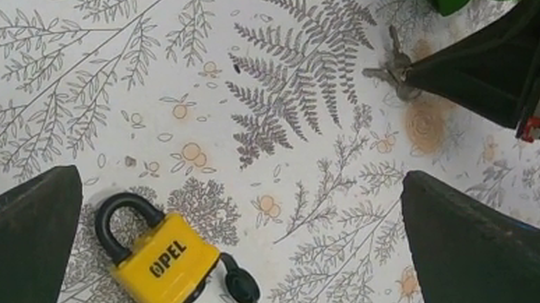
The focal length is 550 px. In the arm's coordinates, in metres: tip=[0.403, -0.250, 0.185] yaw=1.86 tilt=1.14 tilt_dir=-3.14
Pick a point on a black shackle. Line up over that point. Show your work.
Black shackle: at (126, 200)
Spot straight below the gripper: (84, 197)
Gap right in the image ≈ 0.018 m
Gap up in the image ≈ -0.001 m
Image right, in the arm's axes = (cos(yaw), sin(yaw)) = (cos(1.86), sin(1.86)) = (-0.285, 0.958)
Image up, in the arm's axes = (-sin(yaw), cos(yaw)) = (-0.958, -0.285)
Move = gap right · image right + gap up · image up = 0.018 · (-0.285, 0.958) + (-0.001) · (-0.958, -0.285) = (-0.004, 0.018) m
Target = tip + move = (0.403, -0.250) + (-0.004, 0.018) = (0.399, -0.232) m
Length of the move = √((-0.004)² + 0.018²) = 0.018 m
Already lined up (within 0.02 m)? 0.018 < 0.02, so yes
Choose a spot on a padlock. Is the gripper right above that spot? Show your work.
Padlock: at (163, 271)
Spot straight below the gripper: (84, 197)
Gap right in the image ≈ 0.035 m
Gap up in the image ≈ -0.037 m
Image right, in the arm's axes = (cos(yaw), sin(yaw)) = (cos(1.86), sin(1.86)) = (-0.285, 0.958)
Image up, in the arm's axes = (-sin(yaw), cos(yaw)) = (-0.958, -0.285)
Move = gap right · image right + gap up · image up = 0.035 · (-0.285, 0.958) + (-0.037) · (-0.958, -0.285) = (0.025, 0.044) m
Target = tip + move = (0.403, -0.250) + (0.025, 0.044) = (0.428, -0.206) m
Length of the move = √(0.025² + 0.044²) = 0.051 m
Lined up (within 0.02 m)? 0.051 ≥ 0.02, so no
